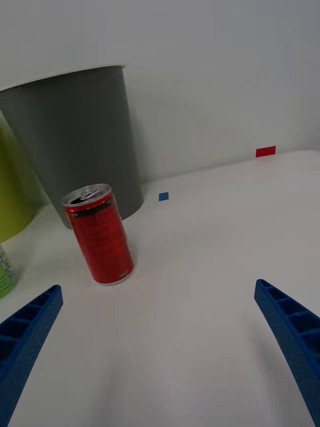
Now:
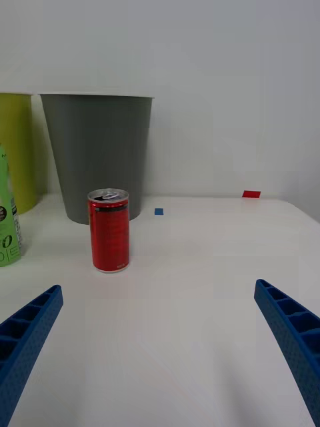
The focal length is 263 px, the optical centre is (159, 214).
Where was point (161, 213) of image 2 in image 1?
[166, 197]
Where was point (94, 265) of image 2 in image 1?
[94, 278]
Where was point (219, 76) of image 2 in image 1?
[196, 21]
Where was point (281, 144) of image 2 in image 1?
[289, 84]
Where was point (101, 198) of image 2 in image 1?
[79, 200]
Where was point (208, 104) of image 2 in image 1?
[191, 59]
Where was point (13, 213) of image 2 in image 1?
out of view
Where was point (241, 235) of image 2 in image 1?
[262, 203]
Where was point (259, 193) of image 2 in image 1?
[273, 148]
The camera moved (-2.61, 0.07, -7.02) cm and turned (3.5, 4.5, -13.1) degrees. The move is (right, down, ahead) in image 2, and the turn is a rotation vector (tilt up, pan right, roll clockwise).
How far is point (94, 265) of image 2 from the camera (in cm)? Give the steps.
Match in image 1: (94, 278)
Lens distortion: small
Without the rotation = (94, 278) rotated by (-3.5, -4.5, 13.1) degrees = (55, 277)
Shift in x = 55 − 94 = -39 px
Pixels from centre = 55 − 159 = -104 px
Depth = (focal length × move right − pixels from centre × move ahead) ÷ shift = (263 × (-2.61) − (-104) × (-7.02)) ÷ (-39) = (-686.43 − 730.08) ÷ (-39) = -1416.51 ÷ (-39) = 36.3 cm
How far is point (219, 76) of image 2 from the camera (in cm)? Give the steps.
Match in image 1: (196, 21)
Lens distortion: small
Without the rotation = (196, 21) rotated by (-3.5, -4.5, 13.1) degrees = (213, 57)
Shift in y = 57 − 76 = -19 px
Pixels from centre = 57 − 214 = -157 px
Depth = (focal length × move down − pixels from centre × move ahead) ÷ shift = (263 × 0.07 − (-157) × (-7.02)) ÷ (-19) = (18.41 − 1102.14) ÷ (-19) = -1083.73 ÷ (-19) = 57.0 cm
